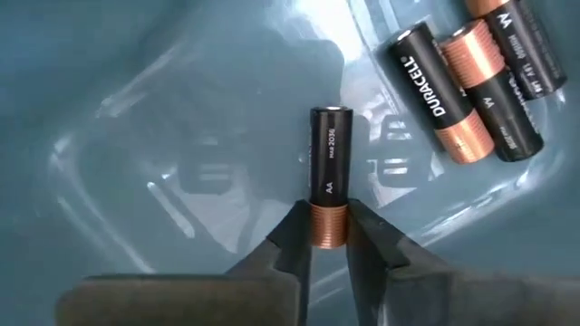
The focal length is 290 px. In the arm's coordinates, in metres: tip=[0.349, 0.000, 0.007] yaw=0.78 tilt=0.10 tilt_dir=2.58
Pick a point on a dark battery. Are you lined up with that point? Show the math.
Dark battery: at (330, 172)
Going straight down, the gripper lands at: (323, 216)
Offset right in the picture ≈ 0.001 m
Offset up in the picture ≈ 0.020 m
Picture right, in the arm's axes = (cos(yaw), sin(yaw)) = (cos(0.78), sin(0.78)) = (0.711, 0.703)
Picture up, in the arm's axes = (-sin(yaw), cos(yaw)) = (-0.703, 0.711)
Move = offset right × picture right + offset up × picture up = 0.001 × (0.711, 0.703) + 0.020 × (-0.703, 0.711) = (-0.013, 0.015) m
Target = tip + move = (0.349, 0.000) + (-0.013, 0.015) = (0.336, 0.015) m
Distance to move = √((-0.013)² + 0.015²) = 0.01985 m
Lined up (within 0.02 m)? 0.01985 < 0.02, so yes
